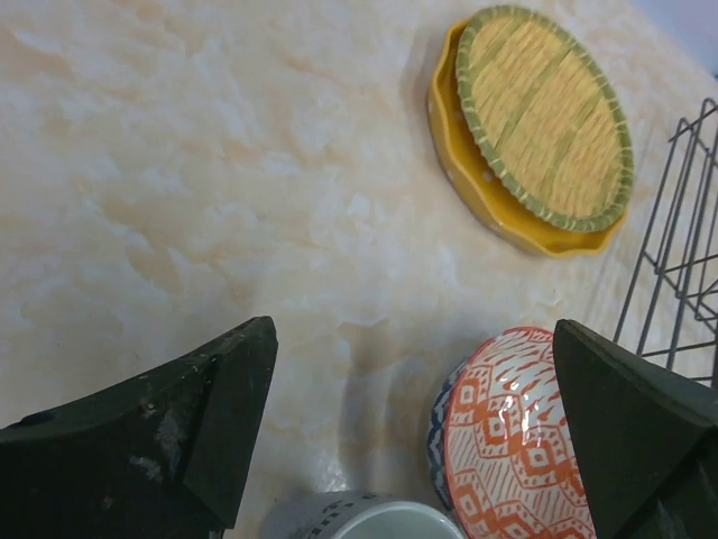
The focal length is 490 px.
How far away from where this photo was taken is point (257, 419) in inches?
5.38

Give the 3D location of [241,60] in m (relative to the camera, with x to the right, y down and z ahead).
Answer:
(-0.064, -0.116, 0.275)

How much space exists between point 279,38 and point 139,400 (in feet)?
0.841

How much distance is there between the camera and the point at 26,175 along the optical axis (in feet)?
0.709

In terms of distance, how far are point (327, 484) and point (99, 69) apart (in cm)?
22.5

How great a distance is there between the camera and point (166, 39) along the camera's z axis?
0.258m

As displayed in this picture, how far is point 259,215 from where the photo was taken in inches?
10.10

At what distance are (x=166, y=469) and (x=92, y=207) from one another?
17.0cm

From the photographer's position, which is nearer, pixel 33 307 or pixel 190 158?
pixel 33 307

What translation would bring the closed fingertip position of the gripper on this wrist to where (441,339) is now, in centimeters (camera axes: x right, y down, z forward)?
(3.3, 2.3, 13.8)

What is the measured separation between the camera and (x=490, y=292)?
312 mm

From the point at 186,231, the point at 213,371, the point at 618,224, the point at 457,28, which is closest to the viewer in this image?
the point at 213,371

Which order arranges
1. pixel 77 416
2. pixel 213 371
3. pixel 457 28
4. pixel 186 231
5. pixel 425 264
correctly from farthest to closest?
pixel 457 28
pixel 425 264
pixel 186 231
pixel 213 371
pixel 77 416

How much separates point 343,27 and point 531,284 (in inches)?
8.37

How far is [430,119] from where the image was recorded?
316 millimetres

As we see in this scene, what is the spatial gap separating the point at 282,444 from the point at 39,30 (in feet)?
0.715

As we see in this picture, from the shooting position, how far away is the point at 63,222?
0.217 meters

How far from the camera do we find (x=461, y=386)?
0.222 metres

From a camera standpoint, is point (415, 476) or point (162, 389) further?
point (415, 476)

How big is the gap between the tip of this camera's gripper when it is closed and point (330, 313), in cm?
11.6

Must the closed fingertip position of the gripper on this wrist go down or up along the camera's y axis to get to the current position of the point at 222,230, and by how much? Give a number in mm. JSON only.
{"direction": "up", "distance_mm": 38}

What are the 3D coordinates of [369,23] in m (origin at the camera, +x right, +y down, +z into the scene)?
(0.008, -0.165, 0.325)

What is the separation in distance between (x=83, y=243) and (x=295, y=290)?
95 mm

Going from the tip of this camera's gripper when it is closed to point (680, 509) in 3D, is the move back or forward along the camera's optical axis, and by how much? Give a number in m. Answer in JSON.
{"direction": "back", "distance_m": 0.075}

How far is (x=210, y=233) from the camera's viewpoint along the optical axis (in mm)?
243

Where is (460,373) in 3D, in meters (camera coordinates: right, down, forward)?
(0.048, 0.049, 0.226)

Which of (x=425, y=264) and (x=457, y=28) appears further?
(x=457, y=28)
